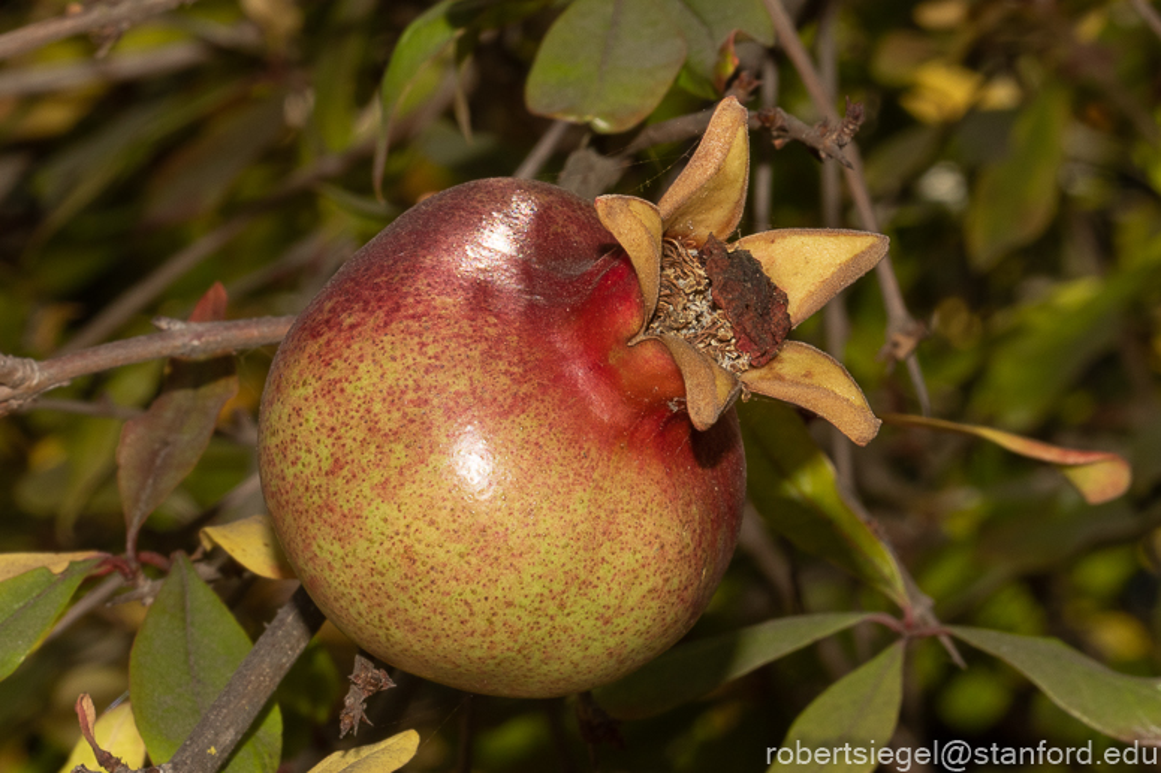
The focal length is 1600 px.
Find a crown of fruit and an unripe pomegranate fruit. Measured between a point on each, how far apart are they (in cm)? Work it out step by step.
Crown of fruit: pixel (739, 286), depth ~ 22.5 cm
Unripe pomegranate fruit: pixel (537, 423), depth ~ 21.6 cm
Gap in the image plane ~ 3.4 cm
Depth gap = 22.5 - 21.6 = 0.9 cm
Distance = sqrt(gap in the image plane**2 + depth gap**2) = sqrt(3.4**2 + 0.9**2) = 3.5 cm
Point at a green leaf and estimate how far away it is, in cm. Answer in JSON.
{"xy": [715, 663], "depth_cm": 29.3}
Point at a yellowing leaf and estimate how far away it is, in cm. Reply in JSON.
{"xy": [1071, 462], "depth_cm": 28.1}
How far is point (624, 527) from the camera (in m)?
0.219
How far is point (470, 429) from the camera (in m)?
0.214
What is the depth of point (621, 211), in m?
0.213
